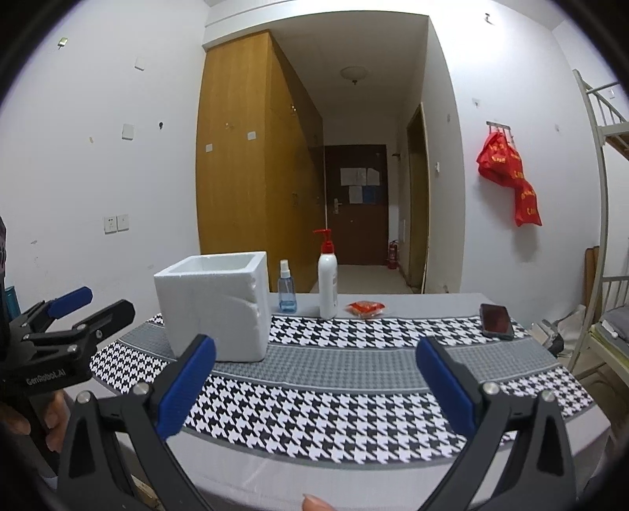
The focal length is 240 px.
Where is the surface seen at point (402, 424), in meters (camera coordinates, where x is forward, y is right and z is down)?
(0.234, 0.107, 0.191)

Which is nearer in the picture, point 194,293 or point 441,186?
point 194,293

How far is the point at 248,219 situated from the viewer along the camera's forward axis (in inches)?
62.89

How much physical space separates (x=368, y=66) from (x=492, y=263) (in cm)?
227.0

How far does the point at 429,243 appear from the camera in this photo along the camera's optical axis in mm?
2035

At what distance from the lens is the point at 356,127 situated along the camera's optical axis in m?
3.543

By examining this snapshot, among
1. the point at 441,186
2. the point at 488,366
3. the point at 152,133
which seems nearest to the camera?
the point at 488,366

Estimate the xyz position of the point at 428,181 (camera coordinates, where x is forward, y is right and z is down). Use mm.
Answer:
(1940, 1044, -795)

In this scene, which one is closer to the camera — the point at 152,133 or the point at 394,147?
the point at 152,133

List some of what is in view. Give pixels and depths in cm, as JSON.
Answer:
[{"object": "lotion bottle", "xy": [328, 281], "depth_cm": 51.6}]

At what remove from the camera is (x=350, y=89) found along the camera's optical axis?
2.460 metres

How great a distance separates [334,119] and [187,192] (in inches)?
123.27

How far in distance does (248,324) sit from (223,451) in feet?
0.666

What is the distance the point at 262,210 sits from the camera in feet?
5.126

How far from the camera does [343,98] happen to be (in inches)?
109.33

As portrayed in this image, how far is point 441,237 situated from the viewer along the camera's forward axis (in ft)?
5.543

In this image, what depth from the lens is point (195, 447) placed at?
7.77 inches

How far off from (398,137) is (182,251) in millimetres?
3362
